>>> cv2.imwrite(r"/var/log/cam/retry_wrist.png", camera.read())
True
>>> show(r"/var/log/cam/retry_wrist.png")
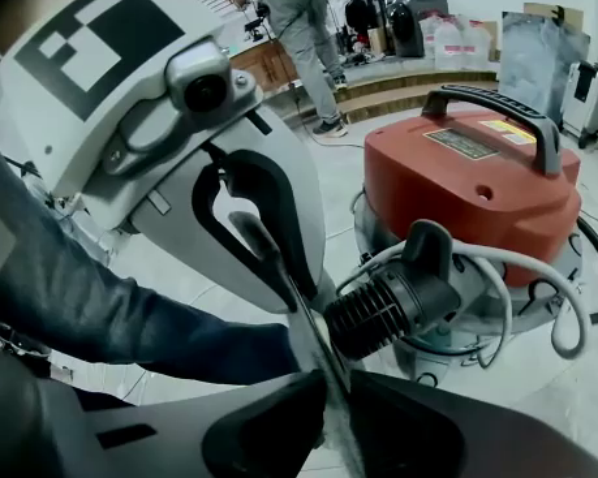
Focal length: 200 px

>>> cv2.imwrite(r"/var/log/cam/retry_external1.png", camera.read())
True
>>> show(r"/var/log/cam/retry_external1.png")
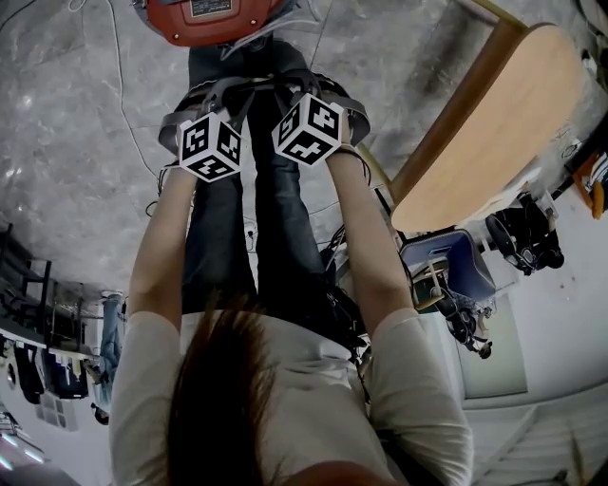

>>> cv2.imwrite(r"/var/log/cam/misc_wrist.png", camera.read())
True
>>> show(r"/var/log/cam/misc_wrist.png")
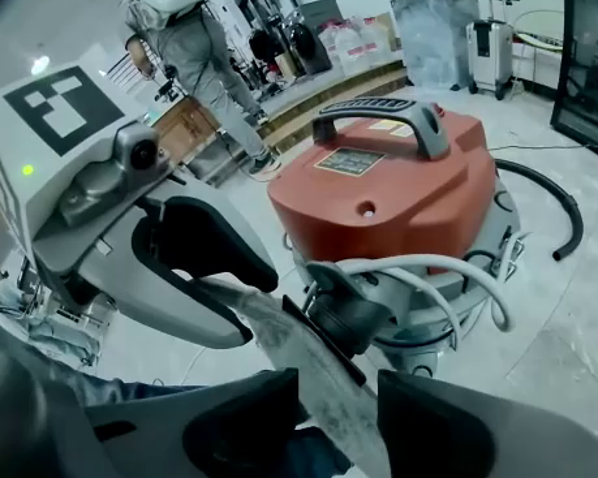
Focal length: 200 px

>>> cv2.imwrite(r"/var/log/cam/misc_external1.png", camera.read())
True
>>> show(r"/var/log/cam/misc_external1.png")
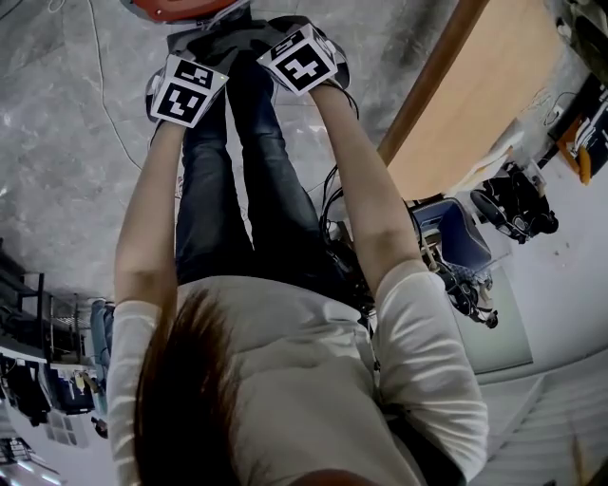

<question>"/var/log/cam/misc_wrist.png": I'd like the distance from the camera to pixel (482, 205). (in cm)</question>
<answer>14 cm</answer>
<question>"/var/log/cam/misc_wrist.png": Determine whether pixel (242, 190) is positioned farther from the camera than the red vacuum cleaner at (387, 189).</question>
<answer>Yes</answer>
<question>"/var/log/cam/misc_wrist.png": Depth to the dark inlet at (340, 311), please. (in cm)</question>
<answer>13 cm</answer>
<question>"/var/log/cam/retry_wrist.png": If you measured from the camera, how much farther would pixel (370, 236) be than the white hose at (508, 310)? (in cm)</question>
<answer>12 cm</answer>
